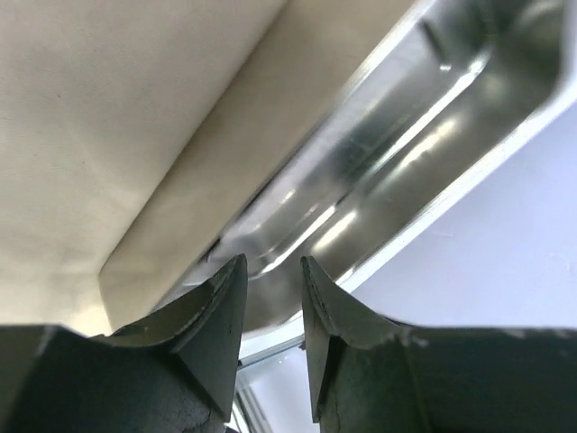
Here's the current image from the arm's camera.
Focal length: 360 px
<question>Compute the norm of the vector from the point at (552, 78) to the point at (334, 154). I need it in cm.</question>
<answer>11.7</answer>
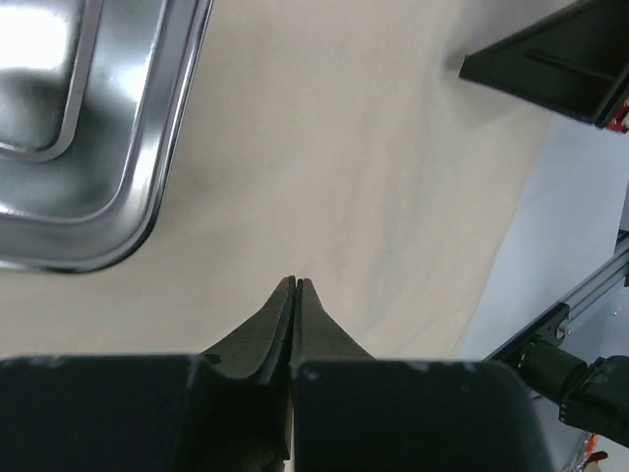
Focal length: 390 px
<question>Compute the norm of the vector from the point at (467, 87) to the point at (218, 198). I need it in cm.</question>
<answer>20.5</answer>
